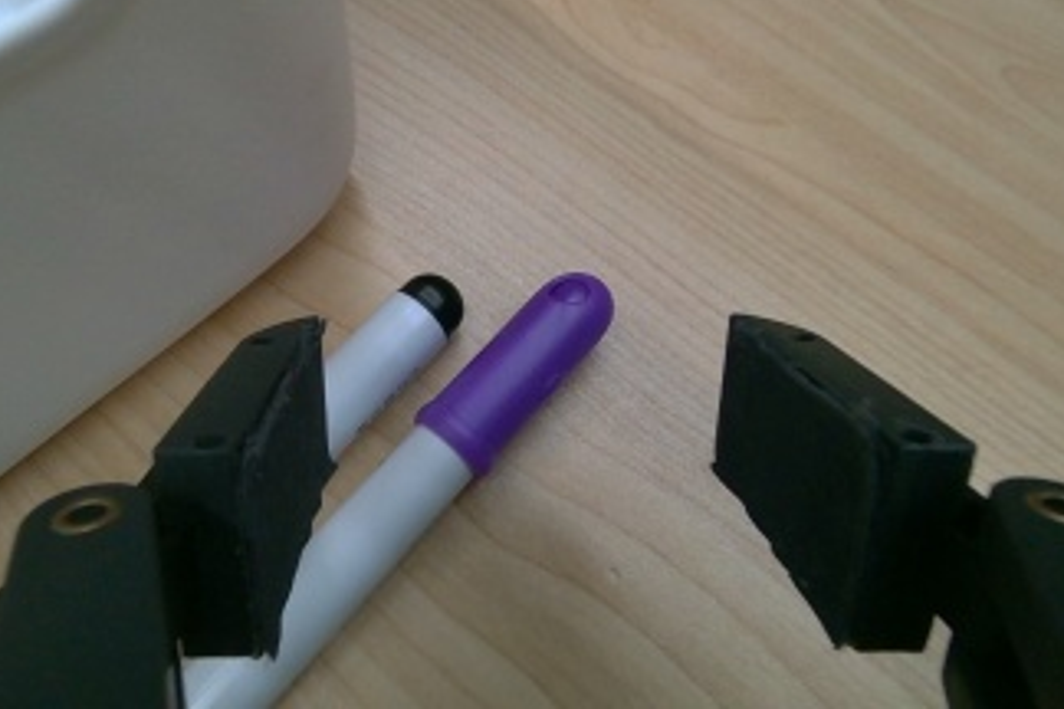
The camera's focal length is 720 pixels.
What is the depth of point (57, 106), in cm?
8.3
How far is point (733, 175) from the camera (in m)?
0.175
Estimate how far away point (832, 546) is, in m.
0.074
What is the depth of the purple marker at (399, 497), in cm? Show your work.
Real span ≈ 1.4 cm
Edge pixels: (373, 473), (429, 524)
Apparent span = √((429 - 373)² + (524 - 473)²) = 76 px
Distance from the camera = focal length × real span / apparent span = 720 × 1.4 / 76 = 13.3 cm
